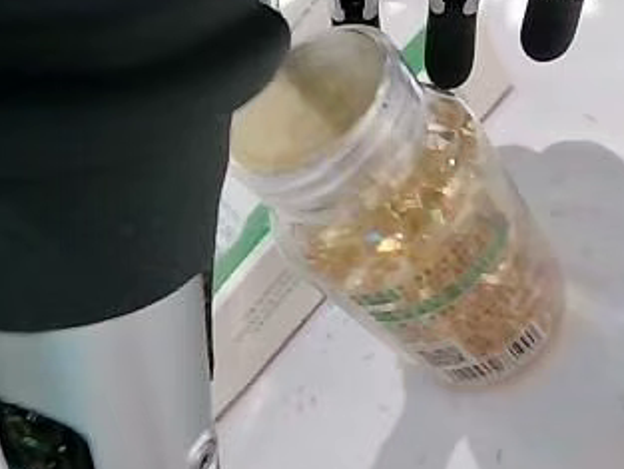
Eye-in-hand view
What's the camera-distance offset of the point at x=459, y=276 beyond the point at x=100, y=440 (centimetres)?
6.6 cm
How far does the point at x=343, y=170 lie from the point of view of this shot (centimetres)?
12.0 cm
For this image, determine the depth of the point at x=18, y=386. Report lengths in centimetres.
6.8 cm
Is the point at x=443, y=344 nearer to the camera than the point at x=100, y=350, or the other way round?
The point at x=100, y=350
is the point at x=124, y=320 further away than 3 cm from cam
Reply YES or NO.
YES
